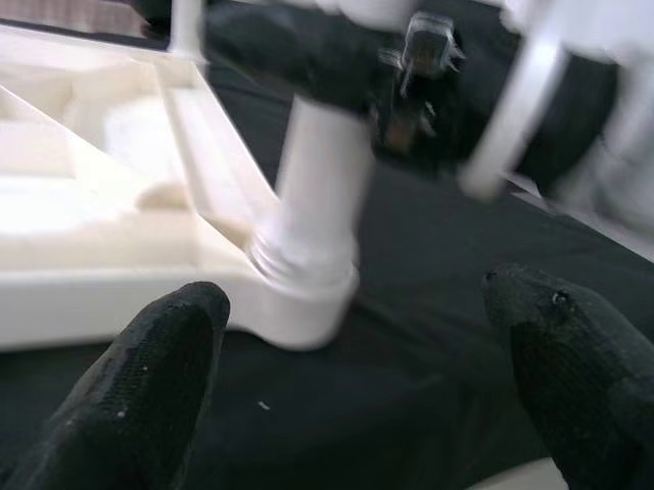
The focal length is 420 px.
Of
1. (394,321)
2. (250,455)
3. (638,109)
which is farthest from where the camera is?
(394,321)

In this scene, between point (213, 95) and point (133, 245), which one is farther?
point (213, 95)

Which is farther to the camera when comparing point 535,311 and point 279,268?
point 279,268

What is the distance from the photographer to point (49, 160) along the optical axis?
23.3 cm

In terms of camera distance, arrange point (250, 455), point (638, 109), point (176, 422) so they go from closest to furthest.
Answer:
point (176, 422) → point (638, 109) → point (250, 455)

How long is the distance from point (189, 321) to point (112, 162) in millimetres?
164

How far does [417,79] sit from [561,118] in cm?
4.3

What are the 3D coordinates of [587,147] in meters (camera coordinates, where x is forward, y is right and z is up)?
(0.122, 0.074, 0.029)

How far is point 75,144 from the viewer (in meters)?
0.23

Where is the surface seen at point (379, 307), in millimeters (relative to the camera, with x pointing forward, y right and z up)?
(218, 25, -32)

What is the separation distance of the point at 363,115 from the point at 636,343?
0.311 feet

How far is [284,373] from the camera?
0.564 feet

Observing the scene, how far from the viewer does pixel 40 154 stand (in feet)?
0.77

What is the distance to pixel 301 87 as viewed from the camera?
0.425 ft

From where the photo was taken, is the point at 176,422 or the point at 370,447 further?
the point at 370,447

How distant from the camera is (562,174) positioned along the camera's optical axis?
0.13 meters

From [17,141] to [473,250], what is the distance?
29.3 centimetres

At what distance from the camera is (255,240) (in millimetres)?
176

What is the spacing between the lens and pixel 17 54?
1.100ft

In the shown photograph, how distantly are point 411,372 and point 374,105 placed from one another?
0.393ft

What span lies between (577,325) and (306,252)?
0.11 m

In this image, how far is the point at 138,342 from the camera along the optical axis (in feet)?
0.23

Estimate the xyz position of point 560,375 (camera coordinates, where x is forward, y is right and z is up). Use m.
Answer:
(0.071, 0.039, -0.022)
